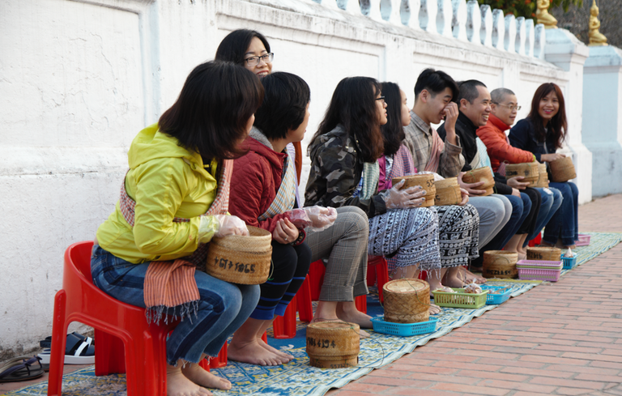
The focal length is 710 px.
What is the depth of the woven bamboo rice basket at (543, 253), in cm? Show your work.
Opposite edges: (526, 252), (561, 254)
Real span: about 29.1 cm
Span in the image = sqrt((561 - 526)^2 + (254 - 252)^2) = 35 px
Depth = focal length * real span / span in the image = 710 * 29.1 / 35 = 590.3 cm
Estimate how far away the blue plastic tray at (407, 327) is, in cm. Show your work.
Opposite edges: (372, 325), (435, 327)
Real span: about 36.3 cm
Span in the image = sqrt((435 - 372)^2 + (327 - 325)^2) = 63 px
Depth = focal length * real span / span in the image = 710 * 36.3 / 63 = 409.1 cm
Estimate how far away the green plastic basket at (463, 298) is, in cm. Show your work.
Opposite edges: (433, 296), (486, 300)
Real span: about 35.7 cm
Span in the image = sqrt((486 - 433)^2 + (300 - 296)^2) = 53 px
Depth = focal length * real span / span in the image = 710 * 35.7 / 53 = 478.2 cm
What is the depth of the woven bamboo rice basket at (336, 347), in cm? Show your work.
Opposite edges: (306, 344), (359, 344)
Real span: about 25.8 cm
Span in the image = 359 - 306 = 53 px
Depth = focal length * real span / span in the image = 710 * 25.8 / 53 = 345.6 cm
